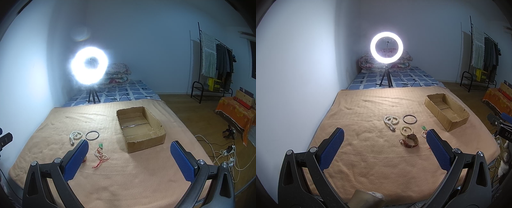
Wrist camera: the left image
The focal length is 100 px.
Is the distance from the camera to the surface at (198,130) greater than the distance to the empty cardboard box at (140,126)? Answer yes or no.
yes
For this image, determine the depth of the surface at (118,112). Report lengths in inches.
Approximately 21.7 in.
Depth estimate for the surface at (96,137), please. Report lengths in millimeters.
It's roughly 442 mm from the lens.
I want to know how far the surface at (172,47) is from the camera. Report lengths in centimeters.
It's 153.9 cm away.
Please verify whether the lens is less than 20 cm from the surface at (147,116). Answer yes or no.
no
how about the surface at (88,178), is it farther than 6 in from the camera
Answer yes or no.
yes
